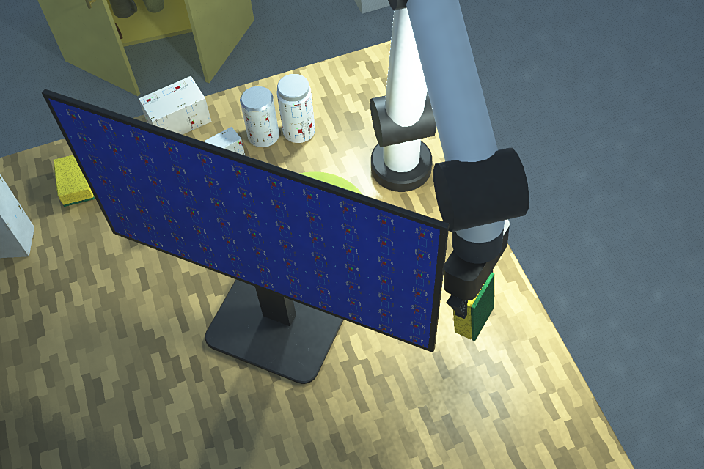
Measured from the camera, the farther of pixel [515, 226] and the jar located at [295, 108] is pixel [515, 226].
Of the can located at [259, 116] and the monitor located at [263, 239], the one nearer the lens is the monitor.
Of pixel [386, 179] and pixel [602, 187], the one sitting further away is pixel [602, 187].
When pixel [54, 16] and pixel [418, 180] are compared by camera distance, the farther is pixel [54, 16].
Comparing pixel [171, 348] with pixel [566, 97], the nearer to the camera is pixel [171, 348].
